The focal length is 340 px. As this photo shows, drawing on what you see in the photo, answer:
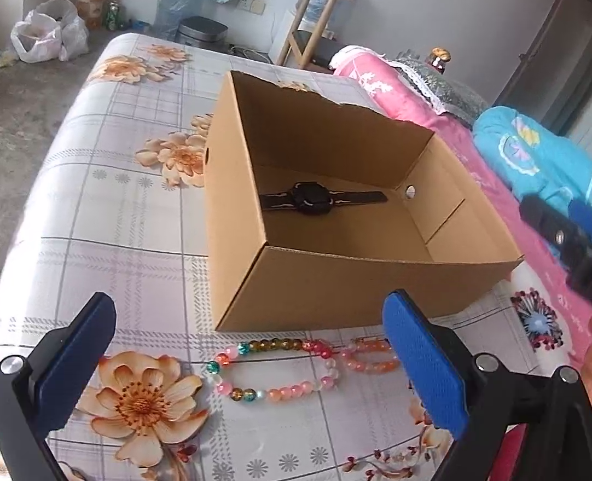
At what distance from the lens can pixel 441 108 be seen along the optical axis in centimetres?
81.4

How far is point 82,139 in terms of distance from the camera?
30.7 centimetres

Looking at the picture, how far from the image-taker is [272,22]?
6.046 ft

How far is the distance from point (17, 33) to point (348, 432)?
177.7 centimetres

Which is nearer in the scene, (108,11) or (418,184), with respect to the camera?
(418,184)

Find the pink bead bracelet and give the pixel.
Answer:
(369, 355)

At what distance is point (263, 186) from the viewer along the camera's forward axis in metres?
0.38

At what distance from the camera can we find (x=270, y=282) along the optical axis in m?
0.20

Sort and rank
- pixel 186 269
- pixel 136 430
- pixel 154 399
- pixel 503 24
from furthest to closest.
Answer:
pixel 503 24
pixel 186 269
pixel 154 399
pixel 136 430

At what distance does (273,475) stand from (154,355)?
0.407 feet

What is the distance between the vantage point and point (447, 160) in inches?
16.19

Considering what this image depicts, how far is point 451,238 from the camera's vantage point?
0.40 metres

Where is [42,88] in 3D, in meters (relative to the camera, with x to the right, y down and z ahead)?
(-1.005, -0.591, 0.958)

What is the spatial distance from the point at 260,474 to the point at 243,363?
0.296 feet

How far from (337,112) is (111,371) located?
0.35 metres

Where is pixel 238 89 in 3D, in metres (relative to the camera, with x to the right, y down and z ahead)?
(-0.056, -0.154, 0.314)

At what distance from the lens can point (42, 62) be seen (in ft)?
3.44

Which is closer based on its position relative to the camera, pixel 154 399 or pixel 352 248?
pixel 154 399
